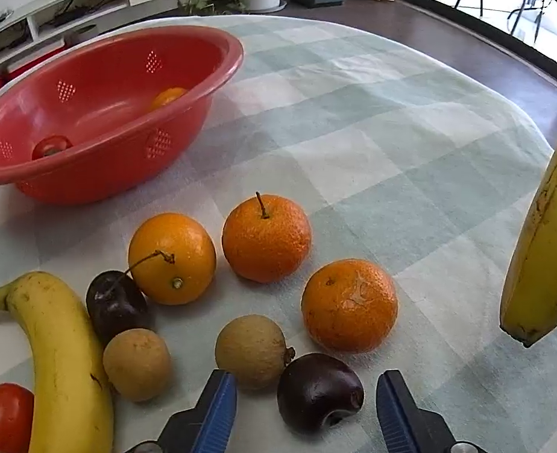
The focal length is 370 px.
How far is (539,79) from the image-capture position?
1.557m

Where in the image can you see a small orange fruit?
(167,98)

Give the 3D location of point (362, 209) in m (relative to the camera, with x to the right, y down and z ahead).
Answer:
(0.045, -0.010, 0.198)

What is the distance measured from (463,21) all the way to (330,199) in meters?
2.539

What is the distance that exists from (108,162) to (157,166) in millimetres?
39

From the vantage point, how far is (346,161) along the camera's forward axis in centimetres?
22.3

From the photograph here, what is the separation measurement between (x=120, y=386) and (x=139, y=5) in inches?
90.92

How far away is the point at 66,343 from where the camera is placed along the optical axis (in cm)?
12.3

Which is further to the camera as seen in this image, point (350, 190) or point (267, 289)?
point (350, 190)

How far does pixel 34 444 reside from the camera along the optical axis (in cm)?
9.6

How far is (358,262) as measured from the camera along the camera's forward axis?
14.2 centimetres

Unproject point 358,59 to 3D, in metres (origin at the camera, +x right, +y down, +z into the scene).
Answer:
(0.075, -0.166, 0.335)

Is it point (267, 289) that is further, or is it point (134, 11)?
point (134, 11)

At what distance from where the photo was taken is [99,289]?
142 millimetres

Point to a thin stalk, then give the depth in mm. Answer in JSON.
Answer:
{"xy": [149, 258], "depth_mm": 142}

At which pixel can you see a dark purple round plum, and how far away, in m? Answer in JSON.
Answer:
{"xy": [320, 391], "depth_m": 0.116}

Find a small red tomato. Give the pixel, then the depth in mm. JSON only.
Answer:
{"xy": [3, 420], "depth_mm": 102}

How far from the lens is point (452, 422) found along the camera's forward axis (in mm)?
119

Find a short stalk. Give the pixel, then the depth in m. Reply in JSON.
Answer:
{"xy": [263, 208], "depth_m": 0.159}

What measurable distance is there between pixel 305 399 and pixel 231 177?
137 millimetres

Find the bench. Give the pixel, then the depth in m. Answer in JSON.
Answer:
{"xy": [437, 152], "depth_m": 0.231}

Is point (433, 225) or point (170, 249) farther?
point (433, 225)

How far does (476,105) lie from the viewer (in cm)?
27.5
